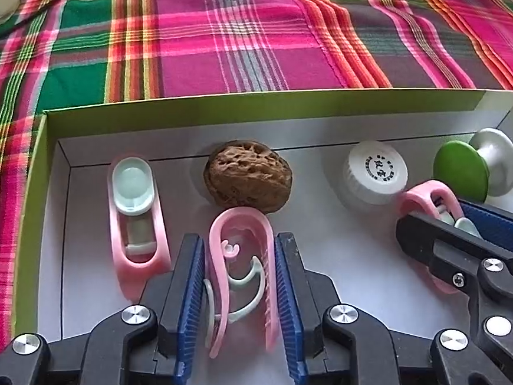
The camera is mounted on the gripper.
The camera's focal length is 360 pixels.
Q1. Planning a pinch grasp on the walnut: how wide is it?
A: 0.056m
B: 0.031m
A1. B

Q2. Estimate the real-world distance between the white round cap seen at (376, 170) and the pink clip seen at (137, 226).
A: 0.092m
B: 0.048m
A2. A

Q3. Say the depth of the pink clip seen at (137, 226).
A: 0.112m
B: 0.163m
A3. A

